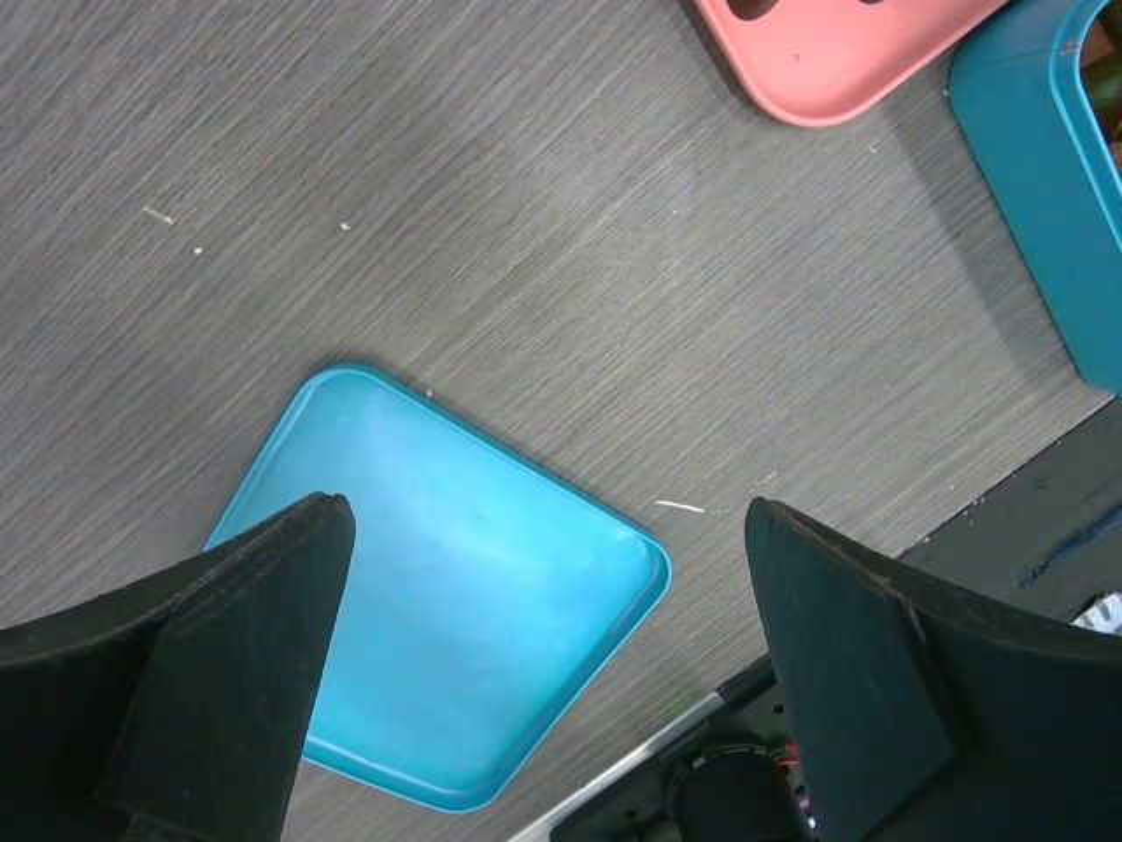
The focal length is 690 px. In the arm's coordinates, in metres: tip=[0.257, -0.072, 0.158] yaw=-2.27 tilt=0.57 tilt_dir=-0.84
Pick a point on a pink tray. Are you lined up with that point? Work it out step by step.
Pink tray: pixel (816, 62)
Spot straight below the gripper: (519, 361)
Gap right in the image ≈ 0.113 m
Gap up in the image ≈ 0.113 m
Image right, in the arm's axes = (cos(yaw), sin(yaw)) = (cos(-2.27), sin(-2.27)) = (-0.644, -0.765)
Image up, in the arm's axes = (-sin(yaw), cos(yaw)) = (0.765, -0.644)
Move = gap right × image right + gap up × image up = 0.113 × (-0.644, -0.765) + 0.113 × (0.765, -0.644) = (0.014, -0.159) m
Goal = tip + move = (0.257, -0.072) + (0.014, -0.159) = (0.271, -0.231) m
Length of the move = √(0.014² + (-0.159)²) = 0.160 m
Lined up (within 0.02 m)? 0.160 ≥ 0.02, so no
